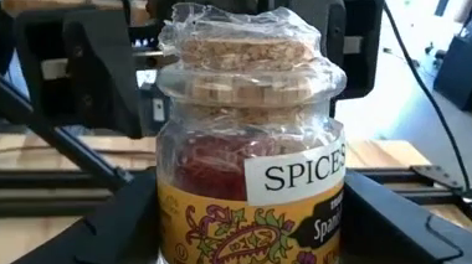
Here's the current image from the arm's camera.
Q: How far are the fingers' ends from the spice jar? Round it.
A: 4 centimeters.
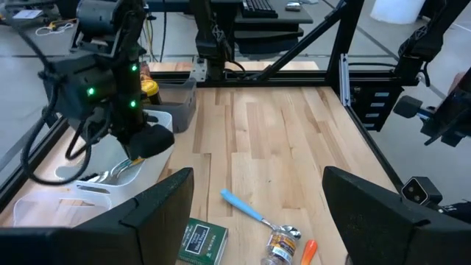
Q: How far are the fingers' ends from the orange-handled spoon? Round it.
A: 32 centimeters.
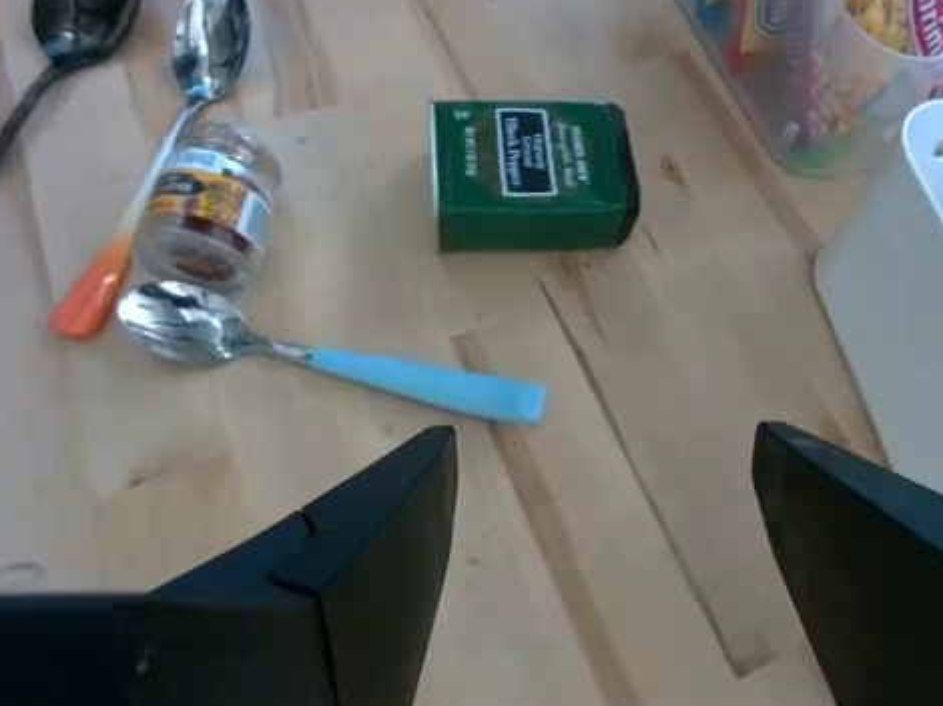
Q: How far are the fingers' ends from the small jar? Round it.
A: 18 centimeters.
